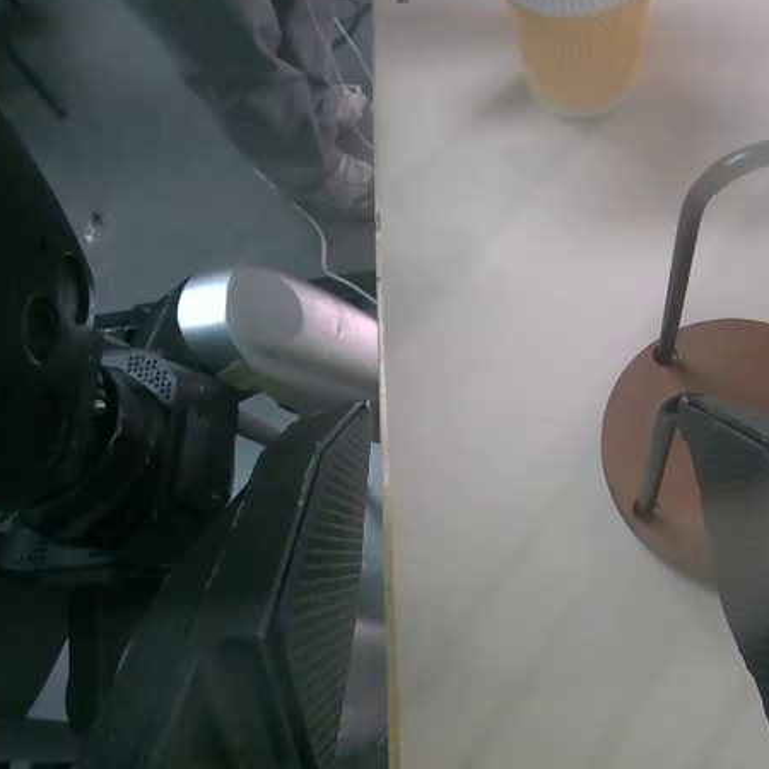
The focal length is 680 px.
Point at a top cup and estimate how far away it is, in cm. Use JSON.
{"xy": [580, 24], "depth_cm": 28.0}
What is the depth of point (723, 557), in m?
0.087
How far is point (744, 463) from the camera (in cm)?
8.2
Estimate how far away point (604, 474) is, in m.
0.258
